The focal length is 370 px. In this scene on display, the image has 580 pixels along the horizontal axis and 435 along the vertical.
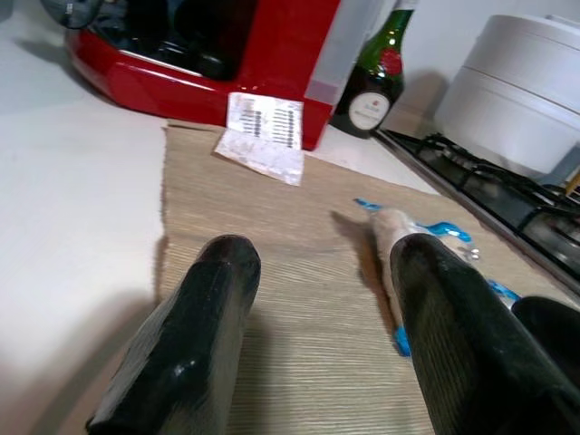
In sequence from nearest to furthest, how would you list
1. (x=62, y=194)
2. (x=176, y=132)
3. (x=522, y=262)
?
(x=62, y=194) < (x=176, y=132) < (x=522, y=262)

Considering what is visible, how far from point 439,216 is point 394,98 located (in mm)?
241

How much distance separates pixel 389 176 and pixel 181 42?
0.278 m

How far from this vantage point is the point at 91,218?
17.8cm

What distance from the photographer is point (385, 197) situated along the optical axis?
358 mm

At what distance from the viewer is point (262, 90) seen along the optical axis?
343 mm

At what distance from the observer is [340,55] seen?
35.3cm

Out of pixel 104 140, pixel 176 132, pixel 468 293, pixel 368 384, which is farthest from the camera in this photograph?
pixel 176 132

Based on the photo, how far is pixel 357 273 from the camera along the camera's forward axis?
21.9cm

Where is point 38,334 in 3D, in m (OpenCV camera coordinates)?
(-0.083, 0.038, 0.120)

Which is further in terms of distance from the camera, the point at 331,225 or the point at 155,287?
the point at 331,225

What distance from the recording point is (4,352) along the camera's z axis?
11.1 cm

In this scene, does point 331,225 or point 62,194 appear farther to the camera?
point 331,225

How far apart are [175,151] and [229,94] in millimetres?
89

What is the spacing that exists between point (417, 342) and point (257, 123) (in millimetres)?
287

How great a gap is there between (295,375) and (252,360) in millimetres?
18

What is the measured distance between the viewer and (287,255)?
209 mm

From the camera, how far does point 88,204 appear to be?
0.187 metres

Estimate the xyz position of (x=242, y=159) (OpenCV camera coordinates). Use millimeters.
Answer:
(-41, -48, 295)

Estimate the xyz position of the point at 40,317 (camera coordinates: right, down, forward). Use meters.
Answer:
(-0.086, 0.033, 0.125)

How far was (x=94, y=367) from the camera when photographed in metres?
0.118

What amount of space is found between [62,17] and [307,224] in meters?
0.253

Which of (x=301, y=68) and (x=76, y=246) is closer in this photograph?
(x=76, y=246)
